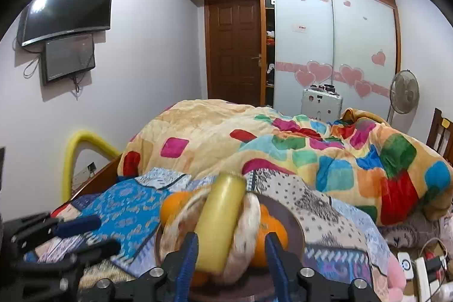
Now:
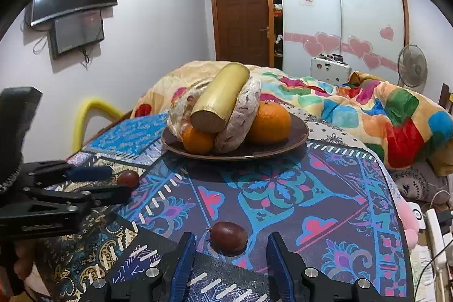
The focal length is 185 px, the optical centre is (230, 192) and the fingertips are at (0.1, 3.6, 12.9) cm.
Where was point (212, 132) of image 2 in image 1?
[209, 273]
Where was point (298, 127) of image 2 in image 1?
[295, 239]
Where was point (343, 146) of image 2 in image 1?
[337, 247]
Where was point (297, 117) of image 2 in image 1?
[293, 215]
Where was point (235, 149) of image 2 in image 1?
[232, 284]
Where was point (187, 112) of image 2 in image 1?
[179, 240]
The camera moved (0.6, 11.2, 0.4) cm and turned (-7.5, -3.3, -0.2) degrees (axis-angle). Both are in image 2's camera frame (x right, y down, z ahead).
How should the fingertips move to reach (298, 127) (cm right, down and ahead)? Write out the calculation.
In image 1: (295, 239)
Lens distortion: too large to triangulate
Estimated depth ≈ 22.0 cm
Right of the camera ≈ 9.0 cm
Down from the camera ≈ -8.6 cm
From the fingertips = (right, down, depth) - fingertips = (9.0, -8.6, 22.0) - (0.1, 3.6, 12.9) = (8.9, -12.2, 9.1) cm
If I closed now, would that point be between the fingertips? no
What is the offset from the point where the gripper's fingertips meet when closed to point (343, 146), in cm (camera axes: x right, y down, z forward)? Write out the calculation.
In image 1: (337, 247)
Lens distortion: too large to triangulate
Estimated depth ≈ 21.2 cm
Right of the camera ≈ 15.5 cm
Down from the camera ≈ -6.4 cm
From the fingertips = (right, down, depth) - fingertips = (15.5, -6.4, 21.2) - (0.1, 3.6, 12.9) = (15.4, -10.0, 8.3) cm
If I closed now, would that point be between the fingertips? no
